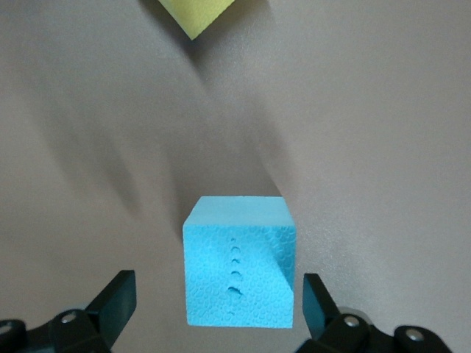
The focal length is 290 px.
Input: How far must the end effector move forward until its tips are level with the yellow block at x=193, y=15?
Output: 0.9 centimetres
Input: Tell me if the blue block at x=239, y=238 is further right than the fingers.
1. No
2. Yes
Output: 2.
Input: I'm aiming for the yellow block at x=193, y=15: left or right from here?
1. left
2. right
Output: 1.
